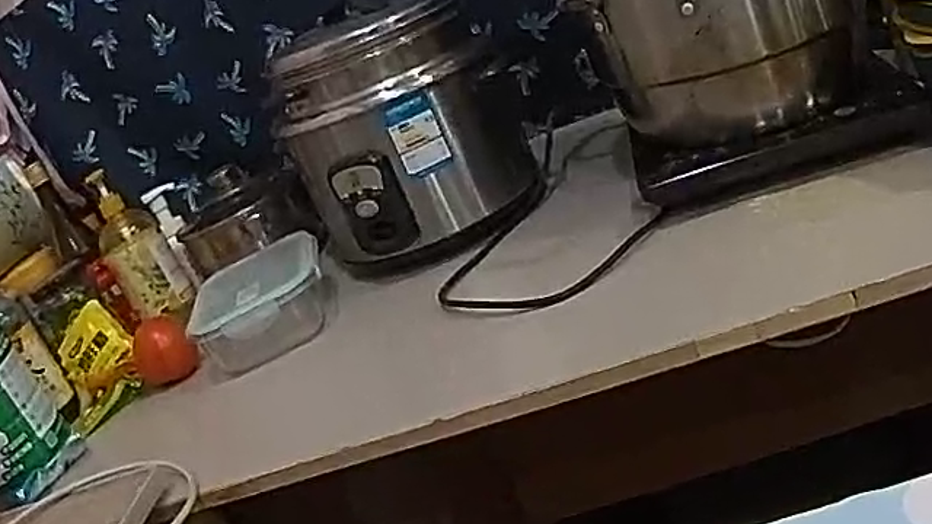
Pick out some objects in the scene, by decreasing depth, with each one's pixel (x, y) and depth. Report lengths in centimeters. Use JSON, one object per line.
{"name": "red tomato", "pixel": [165, 354], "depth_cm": 93.6}
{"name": "clear plastic container", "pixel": [262, 306], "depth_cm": 85.6}

